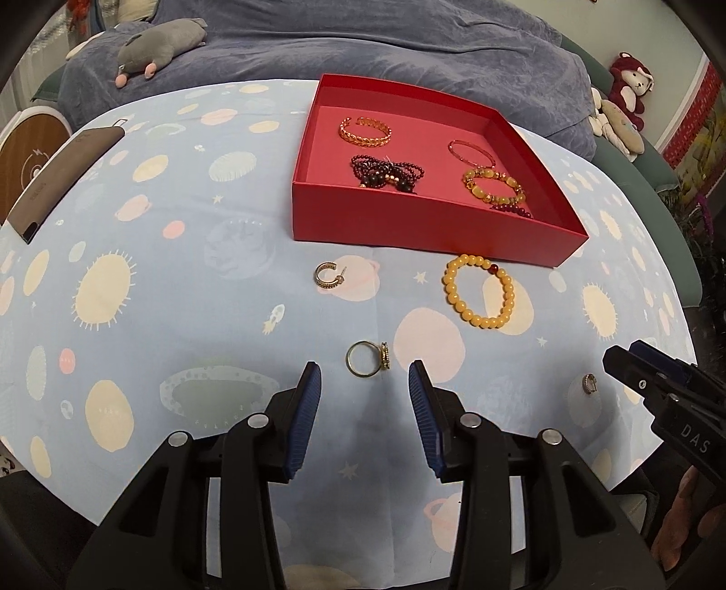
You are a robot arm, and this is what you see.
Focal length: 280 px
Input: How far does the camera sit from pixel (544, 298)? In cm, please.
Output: around 20.7 cm
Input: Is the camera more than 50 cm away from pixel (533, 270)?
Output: no
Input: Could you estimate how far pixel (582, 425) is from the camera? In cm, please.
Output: around 15.3 cm
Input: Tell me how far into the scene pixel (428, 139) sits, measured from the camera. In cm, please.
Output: around 29.3 cm
